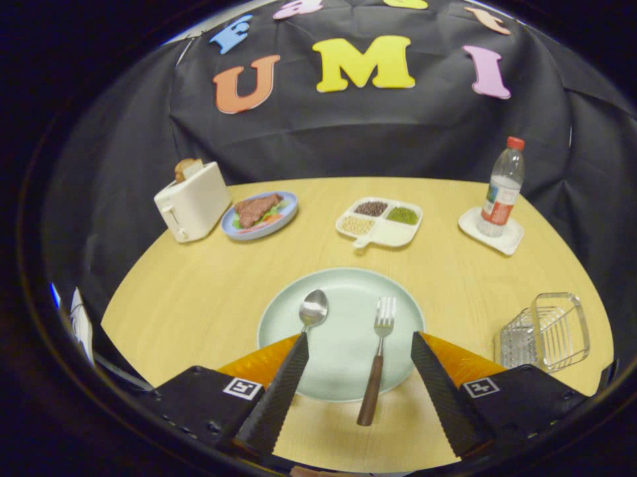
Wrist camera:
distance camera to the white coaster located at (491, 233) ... 320 mm
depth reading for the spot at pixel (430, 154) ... 643 mm
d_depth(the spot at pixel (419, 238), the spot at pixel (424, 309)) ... 127 mm
